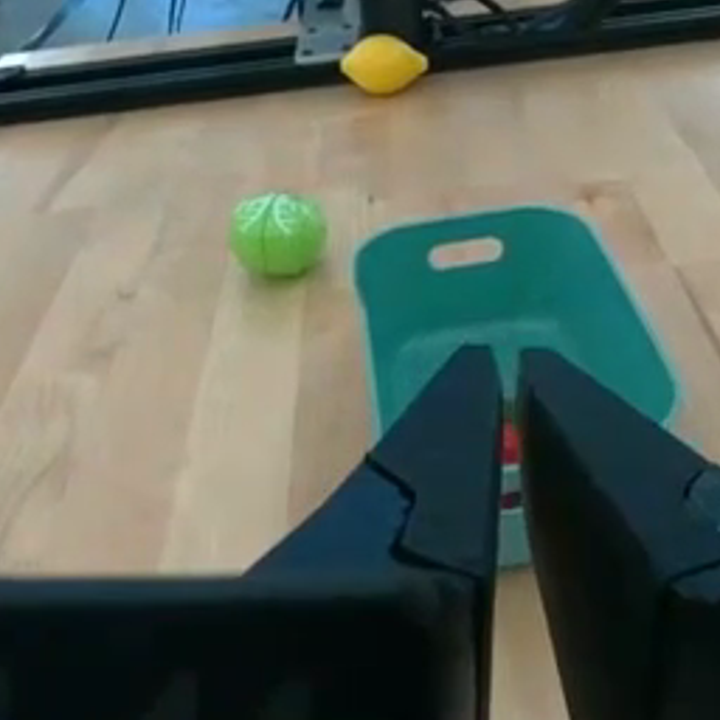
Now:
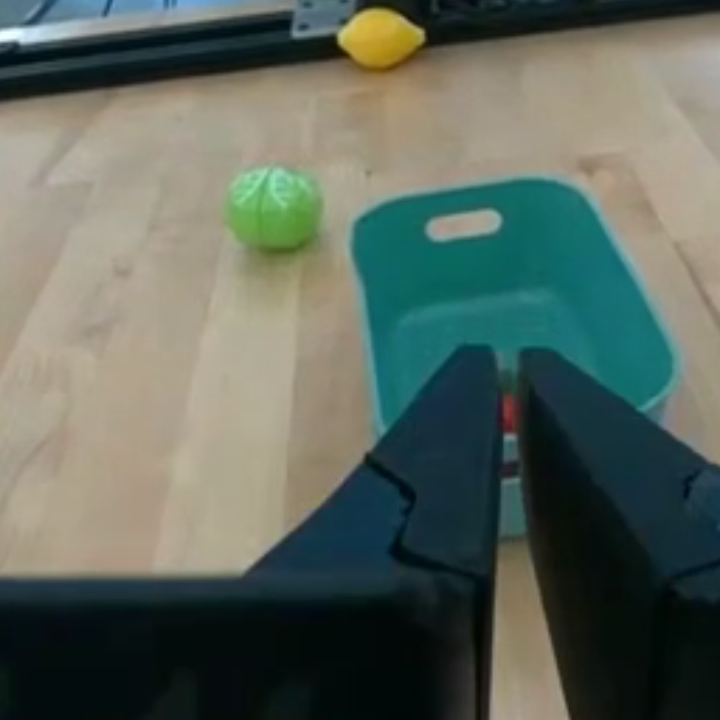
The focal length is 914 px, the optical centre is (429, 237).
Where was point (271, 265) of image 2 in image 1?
[274, 291]
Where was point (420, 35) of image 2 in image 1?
[423, 61]
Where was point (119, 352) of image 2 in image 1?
[122, 378]
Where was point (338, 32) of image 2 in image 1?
[342, 58]
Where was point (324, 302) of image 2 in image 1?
[327, 328]
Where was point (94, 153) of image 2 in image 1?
[98, 178]
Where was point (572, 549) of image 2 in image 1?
on the gripper
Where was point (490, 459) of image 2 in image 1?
on the gripper
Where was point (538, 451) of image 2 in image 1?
on the gripper
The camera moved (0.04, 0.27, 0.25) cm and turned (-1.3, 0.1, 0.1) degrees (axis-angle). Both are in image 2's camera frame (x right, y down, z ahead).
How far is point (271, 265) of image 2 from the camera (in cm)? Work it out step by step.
Match in image 1: (274, 291)
Lens distortion: small
With the camera's turn undone = (274, 291) rotated by (1.3, -0.1, -0.1) degrees = (273, 270)
Shift in y = 270 − 265 = 5 px, too small to triangulate
Depth by eye ≈ 46.5 cm
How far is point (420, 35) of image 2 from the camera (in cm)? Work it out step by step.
Match in image 1: (423, 61)
Lens distortion: small
With the camera's turn undone = (423, 61) rotated by (1.3, -0.1, -0.1) degrees = (421, 39)
Shift in y = 39 − 35 = 4 px, too small to triangulate
Depth by eye ≈ 66.6 cm
